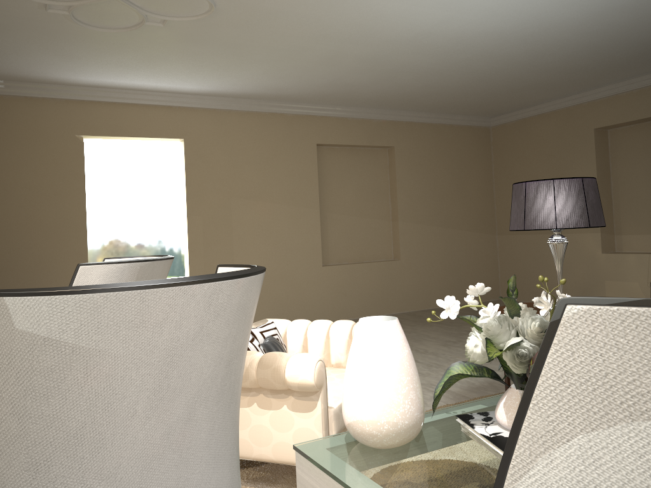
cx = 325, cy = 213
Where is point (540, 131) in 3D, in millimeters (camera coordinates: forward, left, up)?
(6643, -2532, 976)

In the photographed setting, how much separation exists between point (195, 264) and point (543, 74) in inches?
149

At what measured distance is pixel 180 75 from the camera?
4798mm

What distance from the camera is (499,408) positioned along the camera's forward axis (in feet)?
5.59

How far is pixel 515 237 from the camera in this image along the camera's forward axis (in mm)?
7018

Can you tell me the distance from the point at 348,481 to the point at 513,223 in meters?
4.78

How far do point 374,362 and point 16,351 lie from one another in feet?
4.15

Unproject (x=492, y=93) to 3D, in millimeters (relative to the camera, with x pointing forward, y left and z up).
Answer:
(5992, -1776, 1279)

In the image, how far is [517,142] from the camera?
696 centimetres

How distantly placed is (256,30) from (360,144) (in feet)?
9.00

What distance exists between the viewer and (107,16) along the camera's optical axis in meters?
3.47

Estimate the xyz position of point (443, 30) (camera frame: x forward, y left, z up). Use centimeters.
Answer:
(401, -84, 130)

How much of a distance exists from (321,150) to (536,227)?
3746 mm

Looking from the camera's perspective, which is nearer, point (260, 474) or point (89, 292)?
point (89, 292)

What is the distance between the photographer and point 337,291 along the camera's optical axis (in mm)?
6151

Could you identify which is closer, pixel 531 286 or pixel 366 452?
pixel 366 452

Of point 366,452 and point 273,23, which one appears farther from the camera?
point 366,452

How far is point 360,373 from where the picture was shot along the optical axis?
169 centimetres

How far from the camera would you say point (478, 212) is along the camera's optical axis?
717 centimetres

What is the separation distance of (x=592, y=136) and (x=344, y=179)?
107 inches

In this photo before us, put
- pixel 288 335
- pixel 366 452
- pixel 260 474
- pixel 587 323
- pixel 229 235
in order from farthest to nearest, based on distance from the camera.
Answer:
pixel 366 452, pixel 229 235, pixel 288 335, pixel 260 474, pixel 587 323

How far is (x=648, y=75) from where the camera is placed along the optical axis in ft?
17.8

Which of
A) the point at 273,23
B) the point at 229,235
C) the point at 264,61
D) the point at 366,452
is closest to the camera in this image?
the point at 273,23
